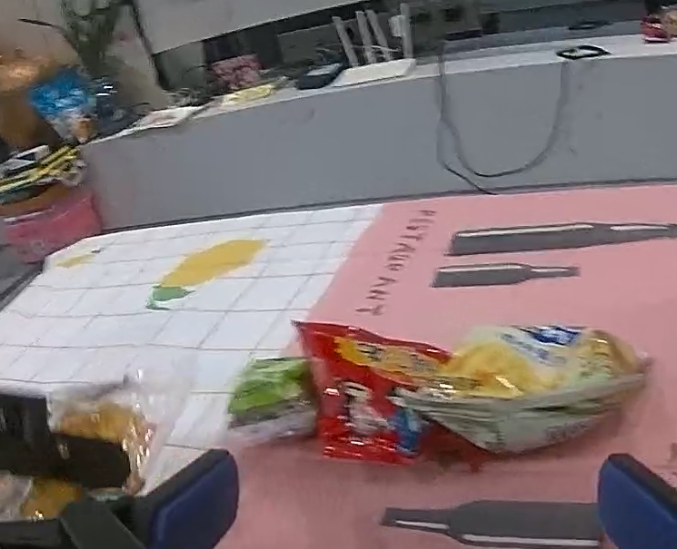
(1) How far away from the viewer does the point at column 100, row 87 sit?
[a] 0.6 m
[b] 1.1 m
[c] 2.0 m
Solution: [c]
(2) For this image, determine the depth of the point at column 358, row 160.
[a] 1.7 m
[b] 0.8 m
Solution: [a]
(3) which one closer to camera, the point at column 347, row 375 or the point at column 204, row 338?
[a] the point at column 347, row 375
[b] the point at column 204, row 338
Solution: [a]
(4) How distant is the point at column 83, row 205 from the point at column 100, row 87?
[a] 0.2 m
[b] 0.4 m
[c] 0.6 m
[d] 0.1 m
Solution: [b]
